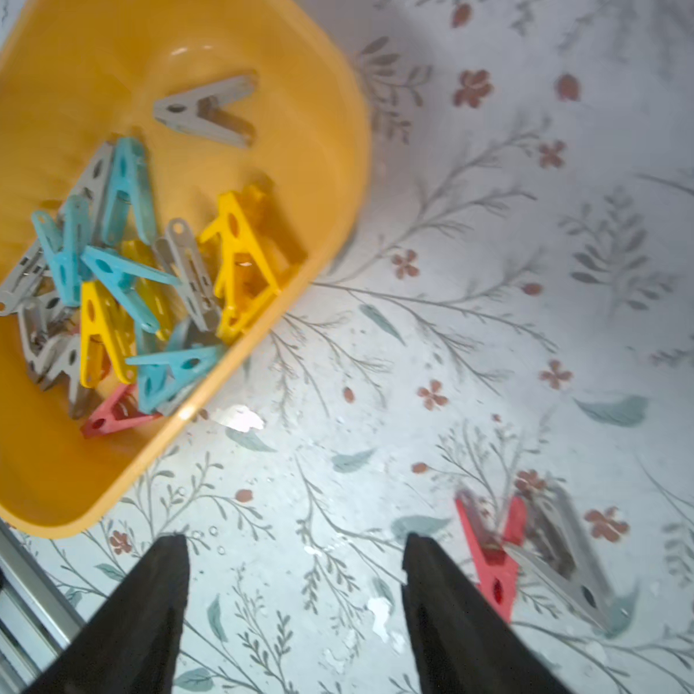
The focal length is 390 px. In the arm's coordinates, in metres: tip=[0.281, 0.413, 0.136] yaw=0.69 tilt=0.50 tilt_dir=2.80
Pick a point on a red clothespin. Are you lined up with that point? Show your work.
Red clothespin: pixel (497, 567)
Spot straight below the gripper: (355, 434)
Gap right in the image ≈ 0.069 m
Gap up in the image ≈ -0.052 m
Image right, in the arm's axes = (cos(yaw), sin(yaw)) = (cos(0.69), sin(0.69)) = (0.771, 0.637)
Image up, in the arm's axes = (-sin(yaw), cos(yaw)) = (-0.637, 0.771)
Move = gap right × image right + gap up × image up = 0.069 × (0.771, 0.637) + (-0.052) × (-0.637, 0.771) = (0.086, 0.004) m
New position = tip + move = (0.281, 0.413) + (0.086, 0.004) = (0.367, 0.417) m
Distance to move = √(0.086² + 0.004²) = 0.086 m
Lined up (within 0.02 m)? 0.086 ≥ 0.02, so no
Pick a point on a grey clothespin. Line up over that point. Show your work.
Grey clothespin: pixel (188, 111)
Spot straight below the gripper: (355, 434)
Gap right in the image ≈ -0.086 m
Gap up in the image ≈ 0.158 m
Image right, in the arm's axes = (cos(yaw), sin(yaw)) = (cos(0.69), sin(0.69)) = (0.771, 0.637)
Image up, in the arm's axes = (-sin(yaw), cos(yaw)) = (-0.637, 0.771)
Move = gap right × image right + gap up × image up = -0.086 × (0.771, 0.637) + 0.158 × (-0.637, 0.771) = (-0.167, 0.067) m
New position = tip + move = (0.281, 0.413) + (-0.167, 0.067) = (0.114, 0.480) m
Distance to move = √((-0.167)² + 0.067²) = 0.180 m
Lined up before moving (within 0.02 m)? 0.180 ≥ 0.02, so no
